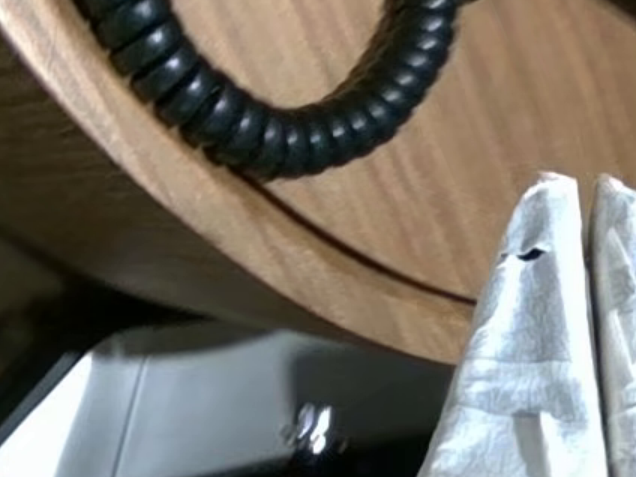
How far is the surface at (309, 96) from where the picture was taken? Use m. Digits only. 0.247
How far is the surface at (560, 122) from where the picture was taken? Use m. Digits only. 0.292
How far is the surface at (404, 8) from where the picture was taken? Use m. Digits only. 0.247
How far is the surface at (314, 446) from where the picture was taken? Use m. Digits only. 0.710
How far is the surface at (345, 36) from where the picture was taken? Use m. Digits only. 0.251
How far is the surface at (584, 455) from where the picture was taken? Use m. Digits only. 0.083
